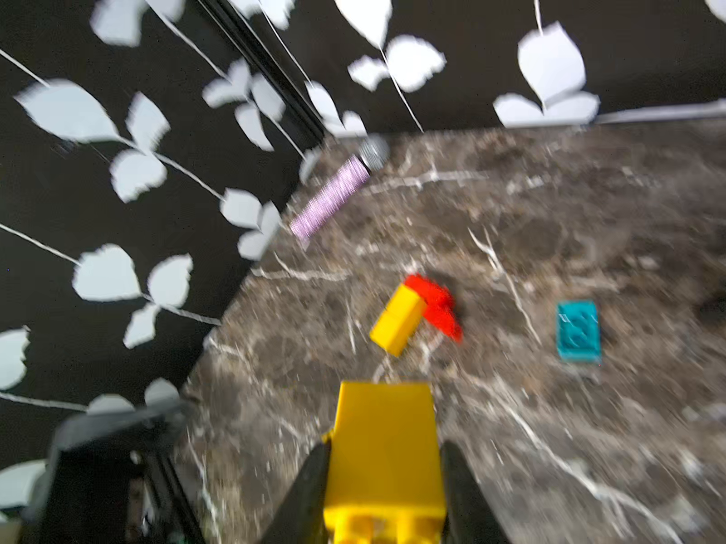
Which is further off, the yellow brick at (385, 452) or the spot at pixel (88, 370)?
the spot at pixel (88, 370)
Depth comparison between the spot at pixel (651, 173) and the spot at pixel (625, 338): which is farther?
the spot at pixel (651, 173)
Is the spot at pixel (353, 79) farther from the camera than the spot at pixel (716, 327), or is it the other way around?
the spot at pixel (353, 79)
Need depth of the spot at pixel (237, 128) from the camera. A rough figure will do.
26 inches
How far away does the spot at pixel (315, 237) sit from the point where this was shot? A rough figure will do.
24 inches
